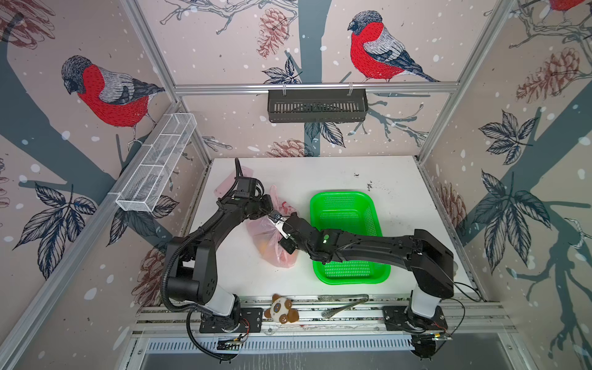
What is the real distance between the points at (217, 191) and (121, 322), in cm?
56.6
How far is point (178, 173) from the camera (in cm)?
103.4
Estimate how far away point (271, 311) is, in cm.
74.0
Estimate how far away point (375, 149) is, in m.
1.249
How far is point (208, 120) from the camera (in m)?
1.112
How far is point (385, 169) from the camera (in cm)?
121.7
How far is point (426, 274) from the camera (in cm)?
43.6
